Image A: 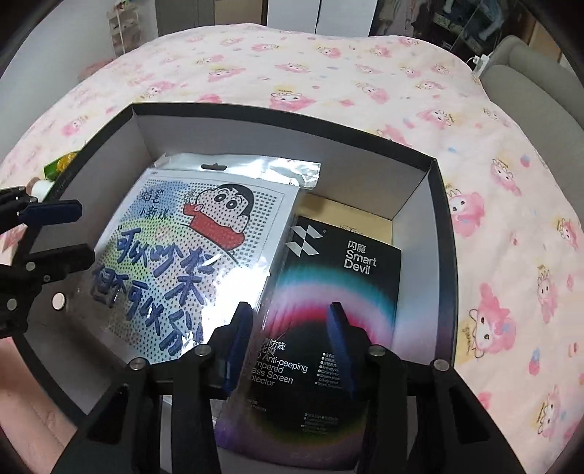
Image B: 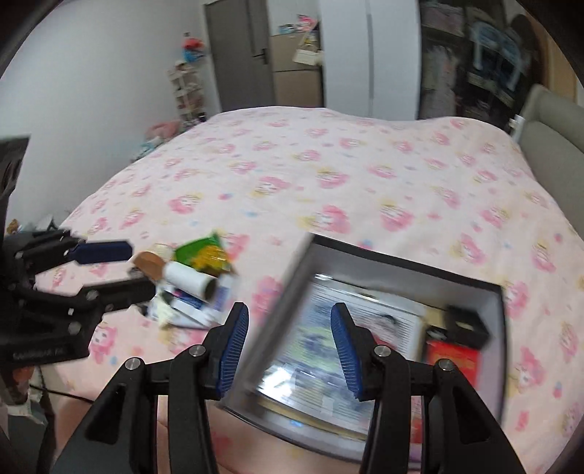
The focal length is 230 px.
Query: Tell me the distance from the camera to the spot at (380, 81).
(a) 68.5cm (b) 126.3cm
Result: b
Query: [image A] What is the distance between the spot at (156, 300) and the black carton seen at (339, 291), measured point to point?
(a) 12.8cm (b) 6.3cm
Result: a
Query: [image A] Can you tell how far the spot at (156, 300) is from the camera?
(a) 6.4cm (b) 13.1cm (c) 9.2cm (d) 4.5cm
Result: b
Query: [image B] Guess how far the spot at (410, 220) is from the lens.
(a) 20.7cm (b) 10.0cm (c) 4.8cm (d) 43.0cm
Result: d
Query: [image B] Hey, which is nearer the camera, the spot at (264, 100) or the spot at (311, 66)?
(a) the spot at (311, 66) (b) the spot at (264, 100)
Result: a
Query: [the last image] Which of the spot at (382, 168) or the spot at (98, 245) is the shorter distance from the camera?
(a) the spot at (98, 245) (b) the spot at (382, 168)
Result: a
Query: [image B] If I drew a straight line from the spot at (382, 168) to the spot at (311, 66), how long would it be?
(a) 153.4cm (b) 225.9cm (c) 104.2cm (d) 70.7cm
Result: a
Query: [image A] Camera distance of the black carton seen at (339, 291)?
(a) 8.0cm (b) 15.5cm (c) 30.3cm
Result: b
